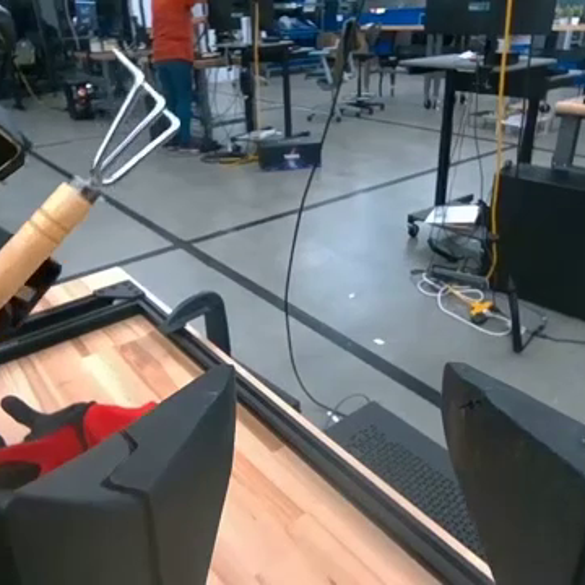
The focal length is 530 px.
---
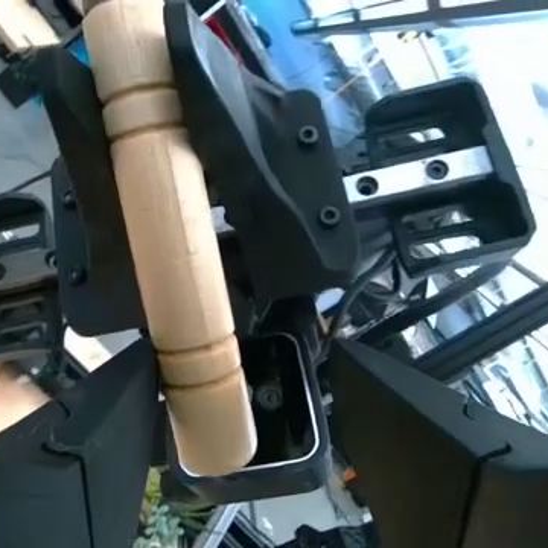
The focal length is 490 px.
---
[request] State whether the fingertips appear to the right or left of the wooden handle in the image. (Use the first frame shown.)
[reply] Right
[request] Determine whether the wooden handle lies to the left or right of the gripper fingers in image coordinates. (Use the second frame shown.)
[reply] Left
